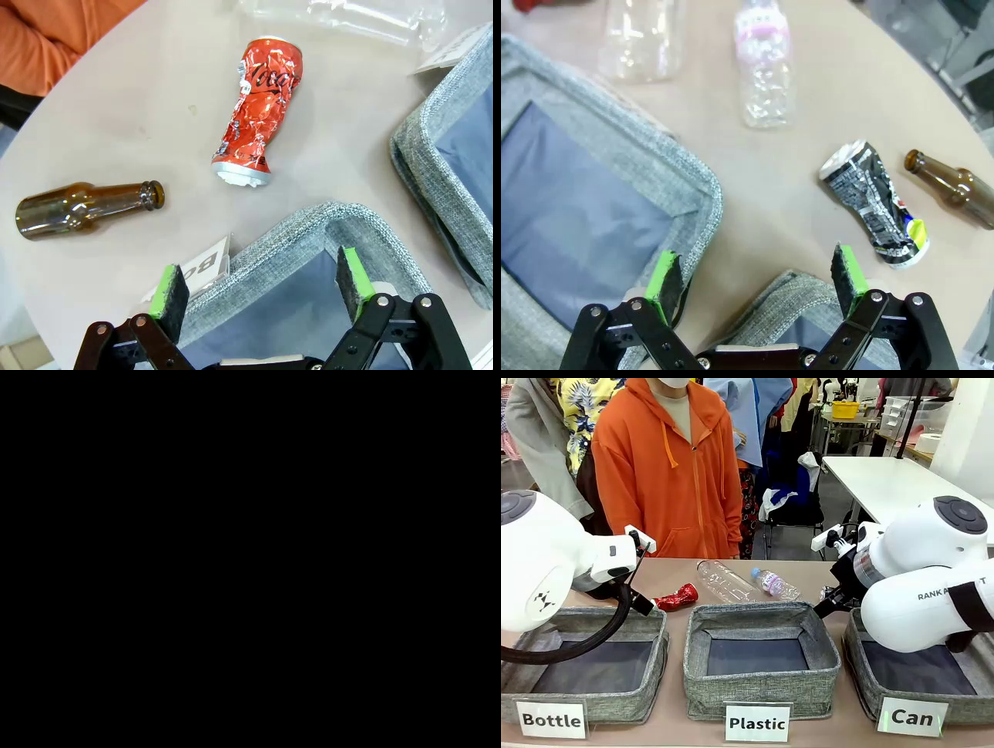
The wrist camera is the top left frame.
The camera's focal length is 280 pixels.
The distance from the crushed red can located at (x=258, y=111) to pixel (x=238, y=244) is 117 millimeters.
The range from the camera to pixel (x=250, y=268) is 169 millimeters.
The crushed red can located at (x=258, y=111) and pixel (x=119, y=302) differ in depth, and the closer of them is the crushed red can located at (x=258, y=111).
